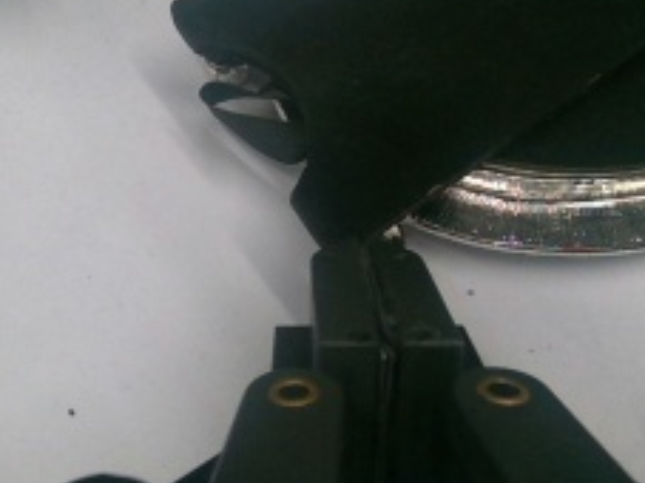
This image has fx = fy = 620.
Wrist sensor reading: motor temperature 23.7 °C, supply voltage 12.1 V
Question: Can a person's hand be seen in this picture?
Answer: No, there is no hand in view.

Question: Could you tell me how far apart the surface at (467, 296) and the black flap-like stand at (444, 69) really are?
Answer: 5 cm

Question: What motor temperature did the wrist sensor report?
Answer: The motor temperature was 23.7 °C.

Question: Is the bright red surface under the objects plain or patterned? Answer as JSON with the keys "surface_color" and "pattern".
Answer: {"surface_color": "not red; it is pale grey or white", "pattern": "mostly plain, with a few dark specks"}

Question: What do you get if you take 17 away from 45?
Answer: Taking 17 away from 45 leaves 28.

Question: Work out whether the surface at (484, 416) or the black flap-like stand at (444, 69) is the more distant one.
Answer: the black flap-like stand at (444, 69)

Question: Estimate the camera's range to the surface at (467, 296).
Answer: 12 cm

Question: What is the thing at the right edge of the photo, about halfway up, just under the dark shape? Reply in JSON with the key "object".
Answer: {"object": "a shiny silver curved rim, like the edge of a round dish or base"}

